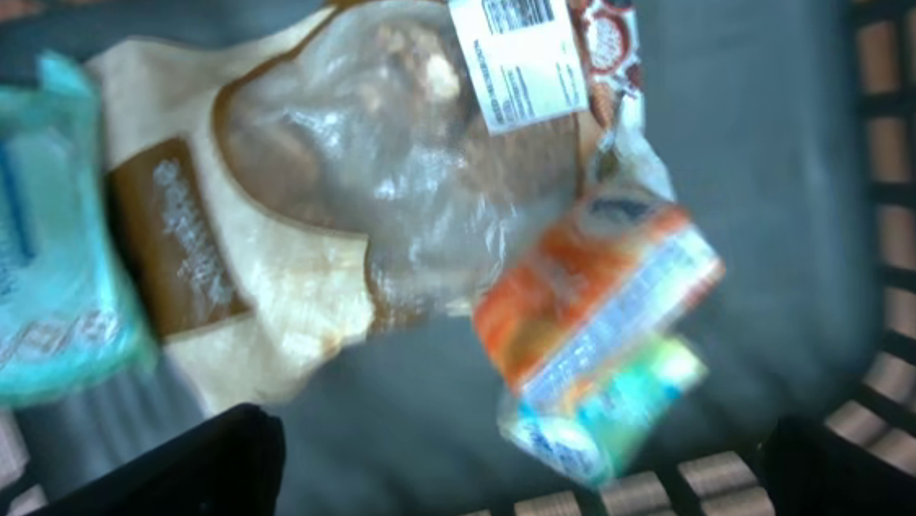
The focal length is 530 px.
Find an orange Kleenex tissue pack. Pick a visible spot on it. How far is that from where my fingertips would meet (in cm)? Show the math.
Where the fingertips would meet: pixel (514, 437), depth ≈ 9.5 cm
Orange Kleenex tissue pack: pixel (620, 267), depth ≈ 14.8 cm
Ahead = object depth - fingertip depth = 14.8 - 9.5 = 5.3 cm
Right of the fingertips ≈ 2.9 cm
Down from the fingertips ≈ -2.9 cm
Distance = √(ahead² + right² + down²) = √(5.3² + 2.9² + (-2.9)²) = 6.7 cm
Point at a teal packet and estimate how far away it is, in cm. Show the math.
Location: (74, 336)
Edge pixels: (76, 65), (76, 388)
Size in the image = 388 - 65 = 323 px
Physical size ≈ 11.6 cm
Distance = focal length · physical size / size in the image = 530 · 11.6 / 323 = 19.0 cm
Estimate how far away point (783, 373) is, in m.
0.237
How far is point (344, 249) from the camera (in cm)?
18.4
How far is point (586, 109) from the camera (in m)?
0.190
